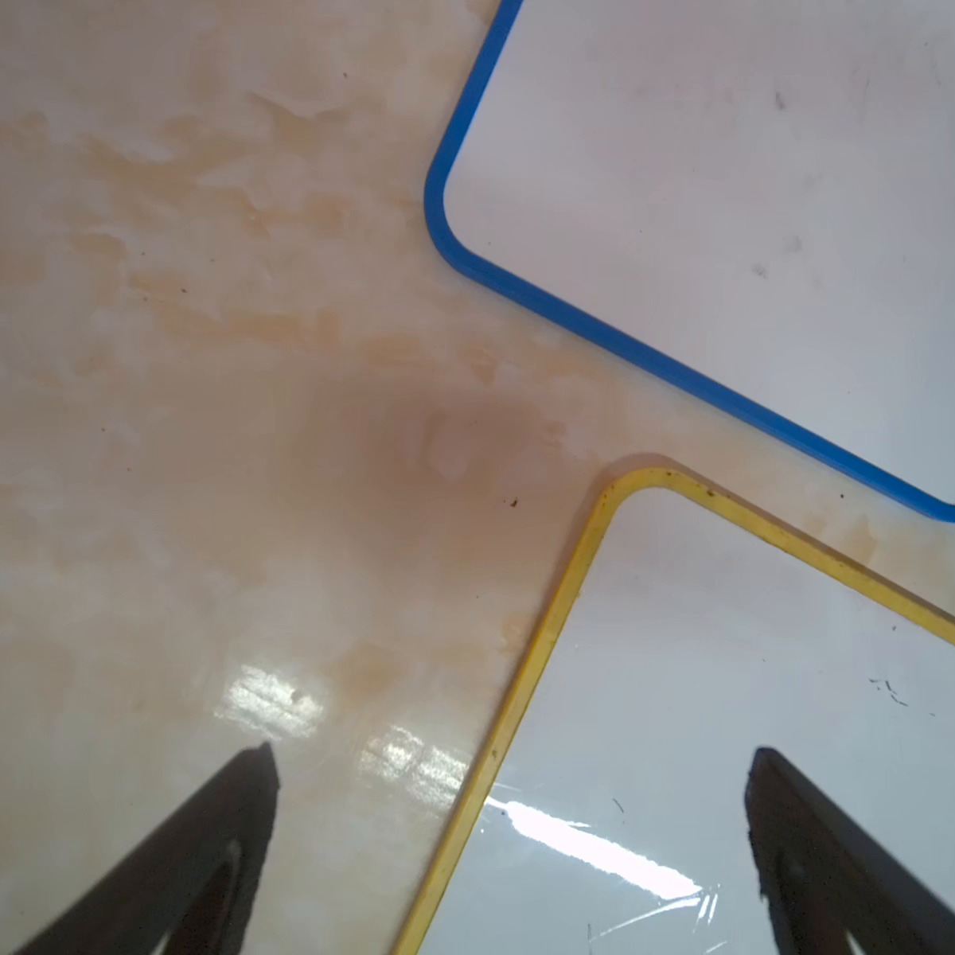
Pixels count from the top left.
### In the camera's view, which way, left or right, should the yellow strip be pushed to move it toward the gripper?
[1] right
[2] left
2

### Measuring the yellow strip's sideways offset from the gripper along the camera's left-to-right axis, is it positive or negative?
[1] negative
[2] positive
2

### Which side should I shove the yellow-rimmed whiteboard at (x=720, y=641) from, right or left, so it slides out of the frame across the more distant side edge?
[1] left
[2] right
2

